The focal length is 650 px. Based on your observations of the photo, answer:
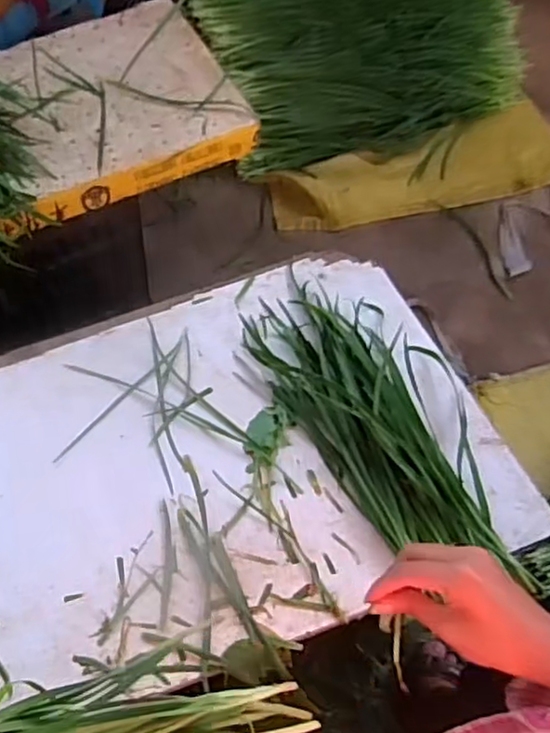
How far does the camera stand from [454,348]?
105.2 cm

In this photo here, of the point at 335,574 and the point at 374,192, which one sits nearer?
the point at 335,574

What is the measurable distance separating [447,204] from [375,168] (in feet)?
0.463

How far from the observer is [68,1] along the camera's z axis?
1.342 metres

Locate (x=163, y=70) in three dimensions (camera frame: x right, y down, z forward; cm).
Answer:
(-16.5, -39.8, 92.9)

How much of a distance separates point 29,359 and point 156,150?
0.335m

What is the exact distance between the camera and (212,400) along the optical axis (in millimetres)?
674

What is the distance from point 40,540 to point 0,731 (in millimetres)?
310

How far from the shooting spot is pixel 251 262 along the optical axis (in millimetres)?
1139

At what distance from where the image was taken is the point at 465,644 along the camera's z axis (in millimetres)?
388

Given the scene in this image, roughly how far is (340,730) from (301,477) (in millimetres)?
334

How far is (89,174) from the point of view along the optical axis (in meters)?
0.821

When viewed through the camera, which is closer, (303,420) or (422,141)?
(303,420)

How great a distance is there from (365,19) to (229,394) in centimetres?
92.2

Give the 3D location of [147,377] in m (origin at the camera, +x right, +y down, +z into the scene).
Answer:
(-0.141, 0.015, 0.678)

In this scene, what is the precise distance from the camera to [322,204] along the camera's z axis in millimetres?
1192

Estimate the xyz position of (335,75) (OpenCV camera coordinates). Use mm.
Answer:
(88, -501, 1255)

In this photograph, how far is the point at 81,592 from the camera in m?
0.548

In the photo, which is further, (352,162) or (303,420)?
(352,162)

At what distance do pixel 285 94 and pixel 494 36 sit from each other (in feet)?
1.293

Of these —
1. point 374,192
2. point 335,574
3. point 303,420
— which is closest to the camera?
point 335,574

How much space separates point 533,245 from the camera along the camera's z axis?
1175 mm

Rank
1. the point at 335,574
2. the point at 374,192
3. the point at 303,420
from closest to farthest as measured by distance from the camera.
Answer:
the point at 335,574
the point at 303,420
the point at 374,192
